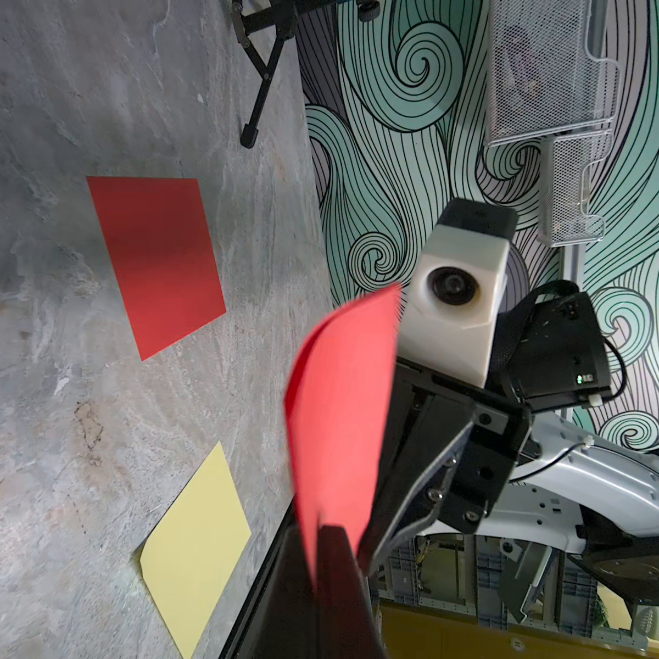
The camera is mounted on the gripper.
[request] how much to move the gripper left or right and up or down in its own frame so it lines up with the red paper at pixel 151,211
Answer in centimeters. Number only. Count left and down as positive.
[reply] [12.8, -3.8]
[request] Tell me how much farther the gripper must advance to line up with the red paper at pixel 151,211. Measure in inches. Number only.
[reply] 9.4
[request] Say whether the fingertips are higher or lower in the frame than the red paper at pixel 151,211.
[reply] lower
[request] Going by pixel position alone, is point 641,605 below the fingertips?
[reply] yes
